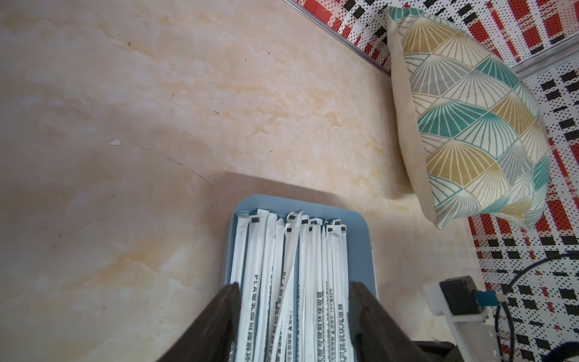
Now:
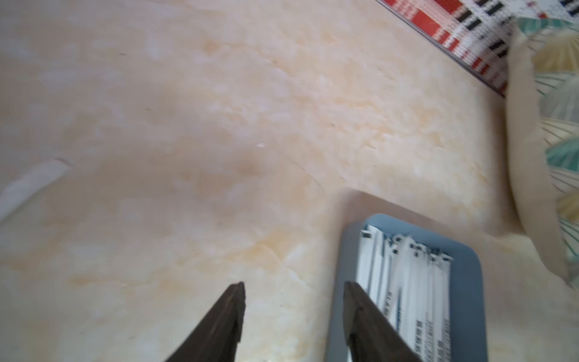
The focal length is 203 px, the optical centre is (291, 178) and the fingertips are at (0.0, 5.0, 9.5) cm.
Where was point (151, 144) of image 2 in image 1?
out of view
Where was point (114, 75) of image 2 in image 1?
out of view
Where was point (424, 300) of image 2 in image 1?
[323, 271]
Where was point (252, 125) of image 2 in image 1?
[100, 119]
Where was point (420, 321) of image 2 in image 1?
[321, 291]
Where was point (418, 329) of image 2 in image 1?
[319, 300]
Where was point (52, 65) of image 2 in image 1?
out of view
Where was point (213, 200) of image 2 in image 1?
[40, 219]
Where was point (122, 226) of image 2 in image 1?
out of view
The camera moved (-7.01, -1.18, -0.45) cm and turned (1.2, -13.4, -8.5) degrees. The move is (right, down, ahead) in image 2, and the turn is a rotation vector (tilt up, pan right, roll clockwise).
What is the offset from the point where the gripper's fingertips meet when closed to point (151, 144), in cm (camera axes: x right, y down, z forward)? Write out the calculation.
Match in image 1: out of view, so can't triangulate
Depth by eye ≈ 17.2 cm
Right of the camera ≈ -11.9 cm
Down from the camera ≈ -2.7 cm
From the fingertips = (right, down, depth) - fingertips = (-11.9, -2.7, 17.2) - (0.0, 5.0, 9.5) = (-11.9, -7.7, 7.7) cm
Between the fingers? no
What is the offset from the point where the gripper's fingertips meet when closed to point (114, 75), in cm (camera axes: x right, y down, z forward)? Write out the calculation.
Match in image 1: out of view, so can't triangulate
Depth by eye ≈ 17.2 cm
Right of the camera ≈ -15.1 cm
Down from the camera ≈ -8.2 cm
From the fingertips = (right, down, depth) - fingertips = (-15.1, -8.2, 17.2) - (0.0, 5.0, 9.5) = (-15.1, -13.2, 7.7) cm
Between the fingers? no
